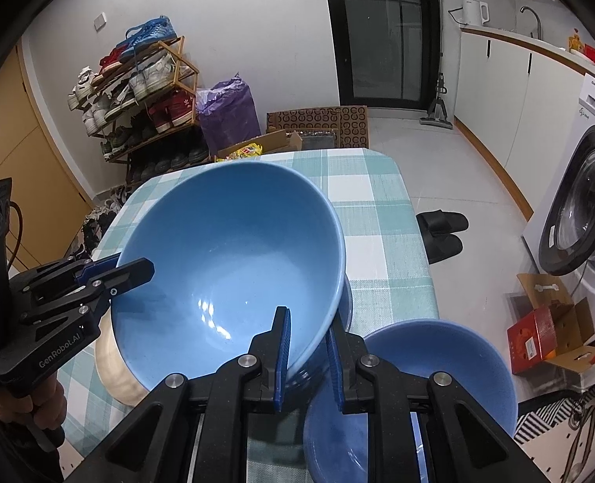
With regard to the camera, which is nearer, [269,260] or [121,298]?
[121,298]

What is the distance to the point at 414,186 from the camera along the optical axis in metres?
1.050

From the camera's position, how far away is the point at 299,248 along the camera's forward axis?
18.8 centimetres

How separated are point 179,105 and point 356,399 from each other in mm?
1160

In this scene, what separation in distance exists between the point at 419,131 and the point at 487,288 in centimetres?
124.7

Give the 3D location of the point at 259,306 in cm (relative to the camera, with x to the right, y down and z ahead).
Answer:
(-3.2, 5.5, 19.7)

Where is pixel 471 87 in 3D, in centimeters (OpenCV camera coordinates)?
(116.9, -109.2, 106.0)

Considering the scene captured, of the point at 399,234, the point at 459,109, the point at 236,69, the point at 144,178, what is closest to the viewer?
the point at 399,234

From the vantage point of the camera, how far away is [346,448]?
147mm

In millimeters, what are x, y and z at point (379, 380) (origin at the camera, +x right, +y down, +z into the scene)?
(26, 44, 64)

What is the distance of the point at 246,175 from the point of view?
7.03 inches

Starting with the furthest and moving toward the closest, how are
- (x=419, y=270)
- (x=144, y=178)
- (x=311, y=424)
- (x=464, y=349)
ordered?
(x=144, y=178) > (x=419, y=270) > (x=464, y=349) > (x=311, y=424)

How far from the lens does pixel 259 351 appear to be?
0.282 feet

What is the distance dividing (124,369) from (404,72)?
2078 mm

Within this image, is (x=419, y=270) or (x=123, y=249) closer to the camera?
(x=123, y=249)

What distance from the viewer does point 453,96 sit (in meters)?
1.308

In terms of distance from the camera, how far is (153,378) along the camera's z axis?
4.42 inches

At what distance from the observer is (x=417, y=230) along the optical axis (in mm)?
326

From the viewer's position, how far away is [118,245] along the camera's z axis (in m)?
0.434

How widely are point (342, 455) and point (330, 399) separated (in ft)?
0.208

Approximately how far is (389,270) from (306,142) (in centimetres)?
93.8

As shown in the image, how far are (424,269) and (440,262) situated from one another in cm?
60.4

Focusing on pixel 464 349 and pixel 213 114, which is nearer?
pixel 464 349
